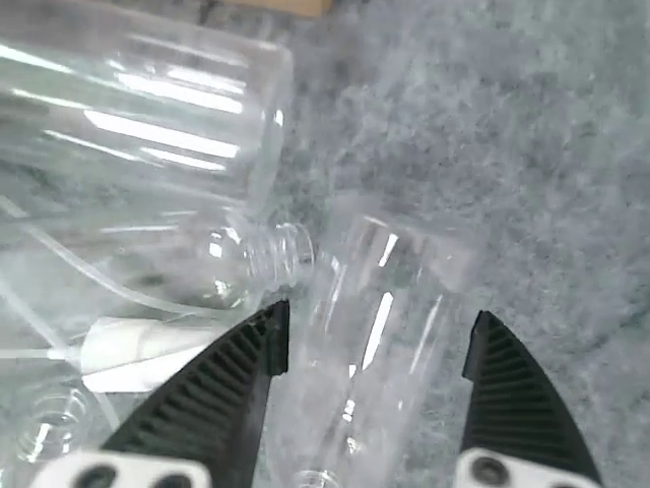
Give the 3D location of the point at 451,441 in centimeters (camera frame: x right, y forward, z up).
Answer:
(4.1, 16.2, -6.9)

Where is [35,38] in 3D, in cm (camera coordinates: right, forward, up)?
(-8.7, 13.3, 6.0)

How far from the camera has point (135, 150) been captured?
140mm

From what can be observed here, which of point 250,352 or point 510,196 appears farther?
point 510,196

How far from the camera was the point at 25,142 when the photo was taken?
0.460 feet

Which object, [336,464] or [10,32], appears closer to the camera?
[10,32]

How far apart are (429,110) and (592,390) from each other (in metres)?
0.110

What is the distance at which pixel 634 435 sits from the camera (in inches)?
6.34

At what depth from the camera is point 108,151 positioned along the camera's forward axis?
0.141m

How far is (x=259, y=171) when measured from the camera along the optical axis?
0.141m

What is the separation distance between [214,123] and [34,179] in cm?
6.0

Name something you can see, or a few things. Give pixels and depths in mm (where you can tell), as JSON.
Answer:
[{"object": "grey table", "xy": [528, 153], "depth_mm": 141}, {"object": "clear bottle", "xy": [386, 306]}]

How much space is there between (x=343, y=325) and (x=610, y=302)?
88 millimetres

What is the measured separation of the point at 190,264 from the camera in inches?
5.87

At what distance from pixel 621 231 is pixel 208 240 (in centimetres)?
13.1

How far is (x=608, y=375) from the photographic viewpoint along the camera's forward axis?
0.156 metres

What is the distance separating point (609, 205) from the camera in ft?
0.473

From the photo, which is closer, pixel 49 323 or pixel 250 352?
pixel 250 352
